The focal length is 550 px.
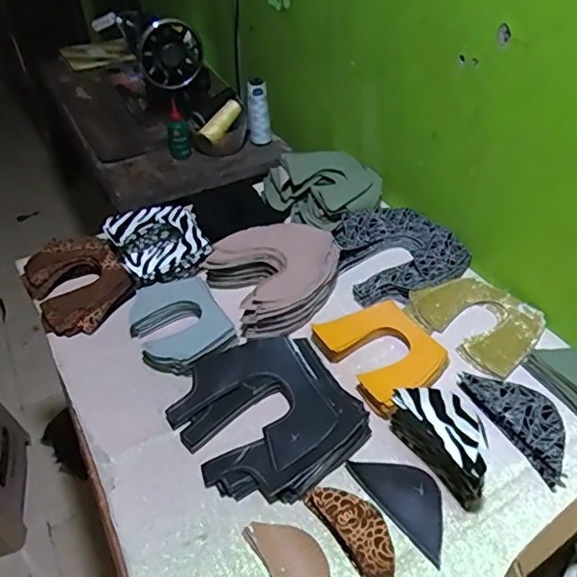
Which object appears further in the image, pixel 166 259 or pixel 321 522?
pixel 166 259

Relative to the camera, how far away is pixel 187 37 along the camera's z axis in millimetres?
1074

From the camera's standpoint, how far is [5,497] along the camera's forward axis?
1.184 m

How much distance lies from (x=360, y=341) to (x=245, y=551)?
0.988 ft

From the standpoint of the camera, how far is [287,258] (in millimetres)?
794

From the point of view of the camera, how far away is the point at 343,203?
0.882m

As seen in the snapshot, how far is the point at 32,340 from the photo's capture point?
1734mm

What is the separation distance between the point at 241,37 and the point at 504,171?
2.364 feet

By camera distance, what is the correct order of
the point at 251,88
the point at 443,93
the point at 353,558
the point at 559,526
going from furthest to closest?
the point at 251,88 → the point at 443,93 → the point at 353,558 → the point at 559,526

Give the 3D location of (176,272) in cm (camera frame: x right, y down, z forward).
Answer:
(-16.6, -2.4, 81.0)

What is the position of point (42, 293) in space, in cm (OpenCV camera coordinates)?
(-37.1, 0.7, 82.2)

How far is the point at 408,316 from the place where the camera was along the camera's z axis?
2.375ft

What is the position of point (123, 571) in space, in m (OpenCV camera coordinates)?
(-0.161, 0.276, 0.533)

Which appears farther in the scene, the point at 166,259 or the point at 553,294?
the point at 166,259

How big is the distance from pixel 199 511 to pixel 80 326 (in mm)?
330

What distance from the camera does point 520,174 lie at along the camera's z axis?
28.18 inches

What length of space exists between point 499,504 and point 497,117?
470 millimetres

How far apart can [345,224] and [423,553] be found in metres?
0.488

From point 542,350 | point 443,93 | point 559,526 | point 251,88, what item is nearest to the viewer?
point 559,526

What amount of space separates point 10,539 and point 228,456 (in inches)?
36.01

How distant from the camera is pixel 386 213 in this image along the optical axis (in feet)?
2.923

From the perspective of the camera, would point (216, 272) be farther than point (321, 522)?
Yes

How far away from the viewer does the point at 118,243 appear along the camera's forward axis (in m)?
0.856
